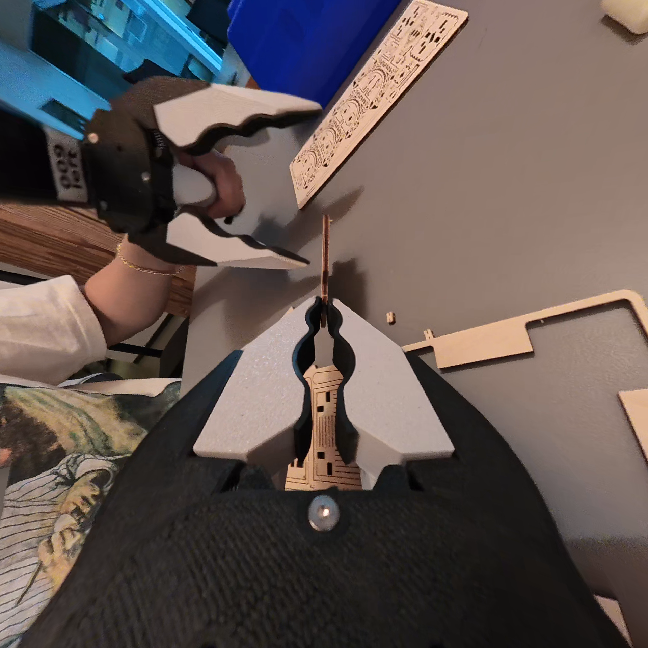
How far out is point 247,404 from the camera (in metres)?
0.075

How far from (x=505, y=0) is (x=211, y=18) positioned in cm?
340.9

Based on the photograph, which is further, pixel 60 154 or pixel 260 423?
pixel 60 154

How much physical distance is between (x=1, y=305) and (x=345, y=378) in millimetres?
452

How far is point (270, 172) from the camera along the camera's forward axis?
1.155 ft

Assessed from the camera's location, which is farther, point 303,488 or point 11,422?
point 11,422

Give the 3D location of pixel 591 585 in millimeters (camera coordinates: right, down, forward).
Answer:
(71, 69, 72)

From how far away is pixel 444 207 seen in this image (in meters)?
0.141

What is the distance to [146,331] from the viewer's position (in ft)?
10.184

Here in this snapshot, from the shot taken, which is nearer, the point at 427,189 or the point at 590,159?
the point at 590,159

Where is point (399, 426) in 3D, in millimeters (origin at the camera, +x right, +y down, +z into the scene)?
(19, 26, 70)

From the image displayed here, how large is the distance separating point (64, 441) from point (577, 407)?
16.16 inches

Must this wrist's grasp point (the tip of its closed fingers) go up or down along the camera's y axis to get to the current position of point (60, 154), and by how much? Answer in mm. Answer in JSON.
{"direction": "up", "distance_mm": 88}

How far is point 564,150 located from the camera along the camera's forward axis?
0.356 ft

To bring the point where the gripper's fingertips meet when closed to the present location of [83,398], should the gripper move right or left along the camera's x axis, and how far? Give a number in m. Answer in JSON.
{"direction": "left", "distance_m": 0.283}

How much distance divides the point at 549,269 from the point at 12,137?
0.251 m

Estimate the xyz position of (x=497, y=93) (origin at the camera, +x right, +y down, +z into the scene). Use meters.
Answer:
(0.089, -0.118, 0.139)

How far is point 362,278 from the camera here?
0.169m

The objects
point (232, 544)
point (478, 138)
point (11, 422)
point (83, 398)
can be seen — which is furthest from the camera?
point (83, 398)

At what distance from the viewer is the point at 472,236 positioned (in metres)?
0.126

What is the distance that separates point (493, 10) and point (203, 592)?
27.8 centimetres

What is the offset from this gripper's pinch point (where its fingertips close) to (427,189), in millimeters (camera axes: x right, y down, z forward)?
(59, -62, 1)

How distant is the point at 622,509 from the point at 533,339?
0.050 meters

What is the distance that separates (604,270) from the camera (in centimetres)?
8.9

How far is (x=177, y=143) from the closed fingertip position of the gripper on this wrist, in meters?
0.137

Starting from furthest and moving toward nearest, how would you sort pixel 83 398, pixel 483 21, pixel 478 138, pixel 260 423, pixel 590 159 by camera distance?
1. pixel 83 398
2. pixel 483 21
3. pixel 478 138
4. pixel 590 159
5. pixel 260 423

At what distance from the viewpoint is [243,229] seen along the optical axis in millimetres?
358
